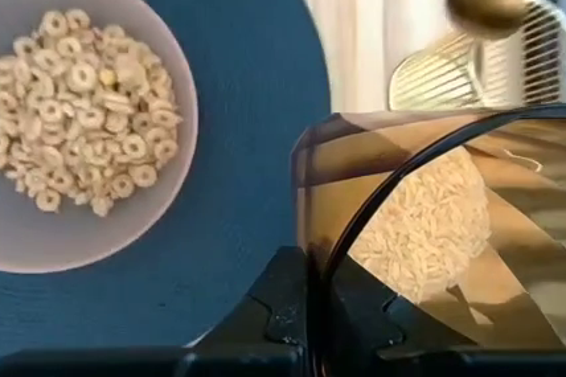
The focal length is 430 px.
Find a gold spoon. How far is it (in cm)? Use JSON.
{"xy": [485, 3], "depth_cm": 22.2}
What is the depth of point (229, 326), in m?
0.063
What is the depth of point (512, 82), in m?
0.382
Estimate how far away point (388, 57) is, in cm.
35.6
